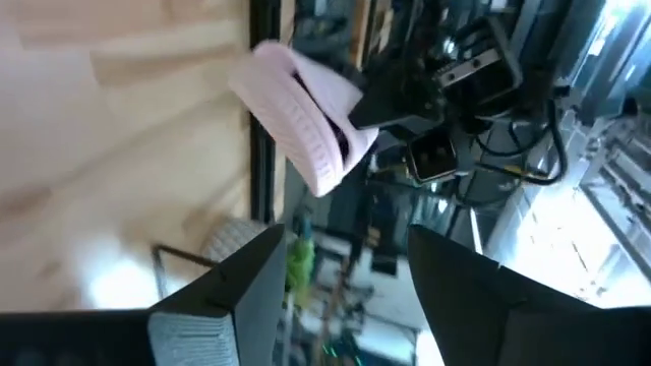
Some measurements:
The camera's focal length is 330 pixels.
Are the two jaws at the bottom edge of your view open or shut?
Open
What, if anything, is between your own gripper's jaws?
Nothing
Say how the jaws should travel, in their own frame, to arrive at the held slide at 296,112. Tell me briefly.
Should be 1.1 inches left, 0.9 inches up and 4.8 inches forward.
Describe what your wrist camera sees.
A sideways view shows a pale wooden surface, a pink slide-like item at the end of another black robot arm, and a blurry, cluttered room behind.
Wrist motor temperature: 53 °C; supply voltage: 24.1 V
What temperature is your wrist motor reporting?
53 °C
